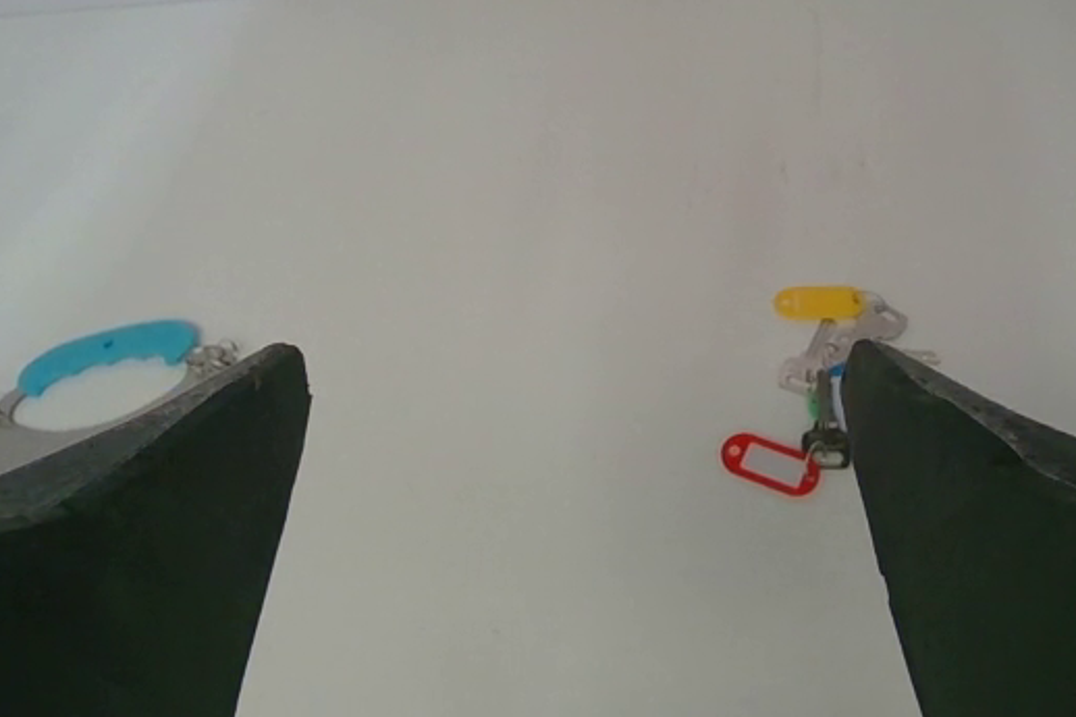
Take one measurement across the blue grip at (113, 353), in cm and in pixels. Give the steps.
Actual size ≈ 11.8 cm
Edge pixels: (17, 376), (197, 333)
Size in the image = √((197 - 17)² + (376 - 333)²) = 185 px
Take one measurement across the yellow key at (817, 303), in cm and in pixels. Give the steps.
Actual size ≈ 4.8 cm
Edge pixels: (775, 303), (865, 303)
Size in the image = 865 - 775 = 90 px
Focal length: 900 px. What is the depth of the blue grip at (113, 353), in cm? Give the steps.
Distance = focal length × actual size / size in the image = 900 × 11.8 / 185 = 57.4 cm
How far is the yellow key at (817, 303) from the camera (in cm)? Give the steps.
Distance = focal length × actual size / size in the image = 900 × 4.8 / 90 = 48.0 cm
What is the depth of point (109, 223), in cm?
64.2
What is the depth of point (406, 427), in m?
0.487
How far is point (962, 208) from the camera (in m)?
0.523
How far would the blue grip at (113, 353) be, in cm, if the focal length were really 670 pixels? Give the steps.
Distance = focal length × actual size / size in the image = 670 × 11.8 / 185 = 42.7 cm
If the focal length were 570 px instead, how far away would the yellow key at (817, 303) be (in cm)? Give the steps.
Distance = focal length × actual size / size in the image = 570 × 4.8 / 90 = 30.4 cm
